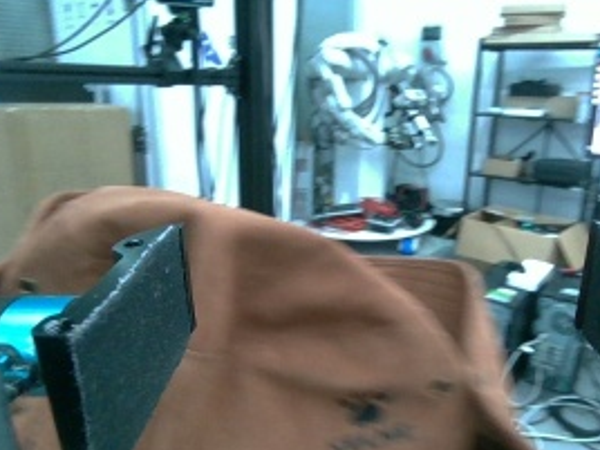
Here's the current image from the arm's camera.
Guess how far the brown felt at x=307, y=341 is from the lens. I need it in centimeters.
From where the picture was taken, the brown felt at x=307, y=341 is about 19.7 centimeters away.
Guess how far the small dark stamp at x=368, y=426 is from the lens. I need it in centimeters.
From where the picture was taken, the small dark stamp at x=368, y=426 is about 19.1 centimeters away.
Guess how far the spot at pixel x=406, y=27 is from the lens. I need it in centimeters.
From where the picture was taken, the spot at pixel x=406, y=27 is about 336.9 centimeters away.
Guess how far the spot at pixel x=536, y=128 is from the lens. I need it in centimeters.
From where the picture was taken, the spot at pixel x=536, y=128 is about 305.3 centimeters away.
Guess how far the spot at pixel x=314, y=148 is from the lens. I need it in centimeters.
From where the picture was taken, the spot at pixel x=314, y=148 is about 308.6 centimeters away.
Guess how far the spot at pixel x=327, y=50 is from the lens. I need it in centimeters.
From where the picture was taken, the spot at pixel x=327, y=50 is about 271.9 centimeters away.
